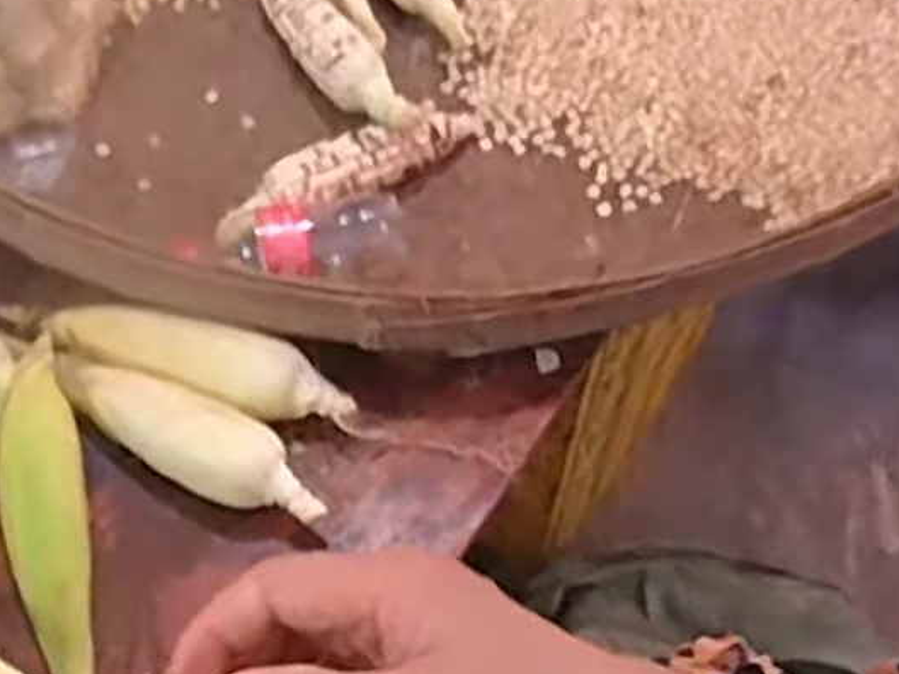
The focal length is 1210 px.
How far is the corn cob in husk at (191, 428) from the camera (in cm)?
79.7
